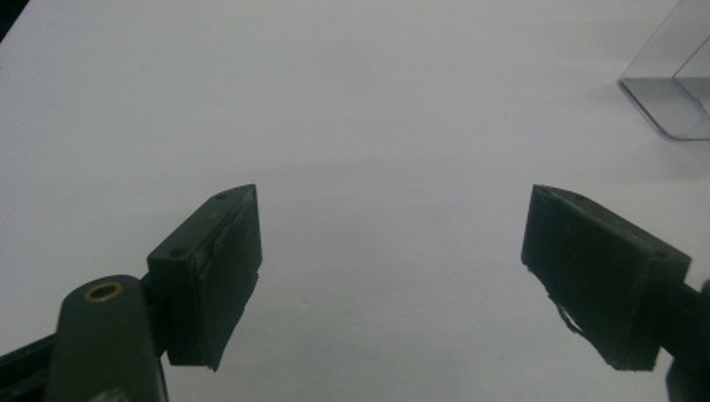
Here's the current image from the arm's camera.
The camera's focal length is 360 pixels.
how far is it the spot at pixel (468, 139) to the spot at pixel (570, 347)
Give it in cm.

roughly 10.9 cm

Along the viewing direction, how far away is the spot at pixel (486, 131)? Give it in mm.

The camera is 201 mm from the spot at pixel (486, 131).

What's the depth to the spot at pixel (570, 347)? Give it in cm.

The spot at pixel (570, 347) sits about 13.4 cm away.

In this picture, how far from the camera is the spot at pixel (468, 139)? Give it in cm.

Close to 19.6 cm.

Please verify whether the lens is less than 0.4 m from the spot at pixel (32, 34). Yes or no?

yes

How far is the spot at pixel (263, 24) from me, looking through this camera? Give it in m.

0.248 m or so.

